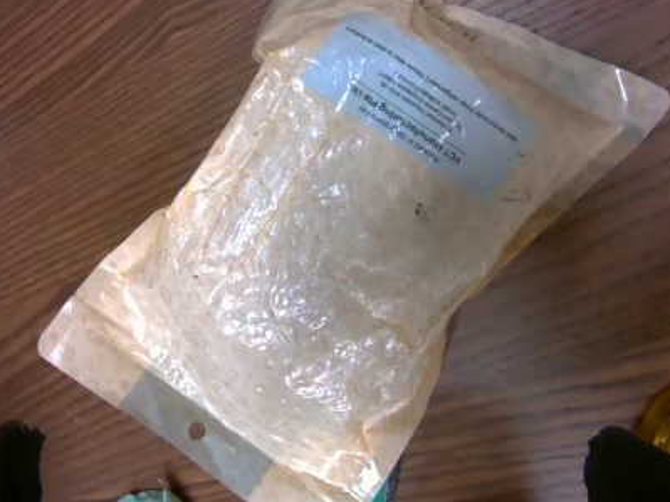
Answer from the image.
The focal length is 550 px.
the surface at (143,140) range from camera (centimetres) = 25.7
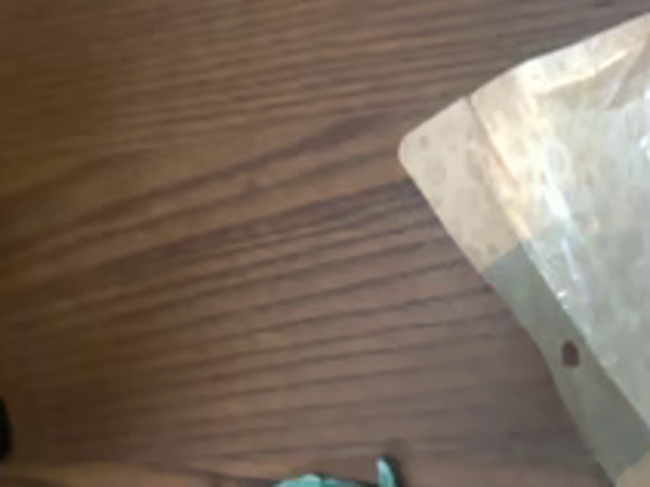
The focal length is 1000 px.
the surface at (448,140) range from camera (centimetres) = 28.6
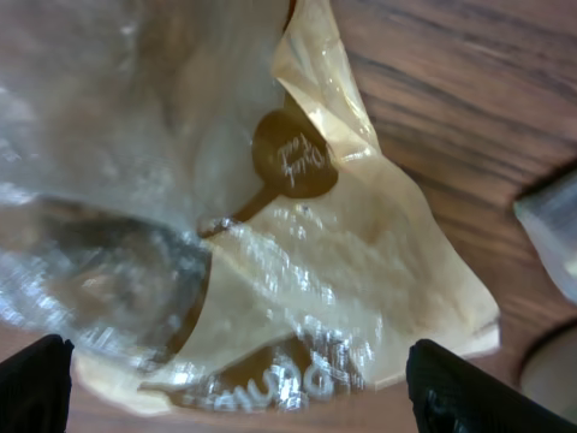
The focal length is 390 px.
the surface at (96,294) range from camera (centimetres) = 12.9
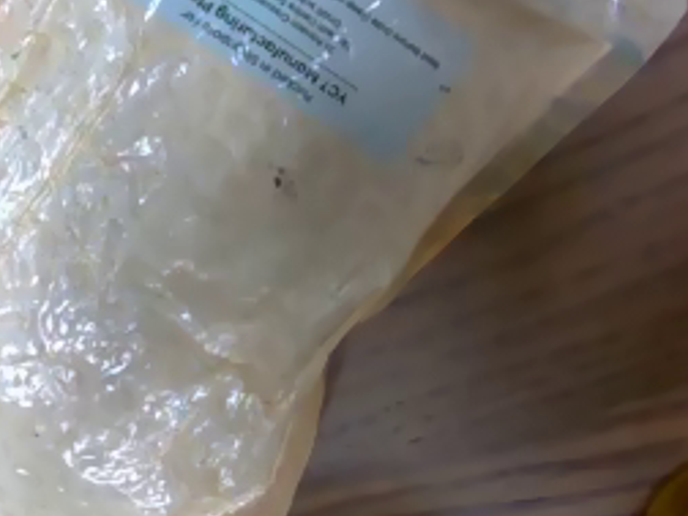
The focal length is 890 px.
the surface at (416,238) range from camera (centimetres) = 20.6
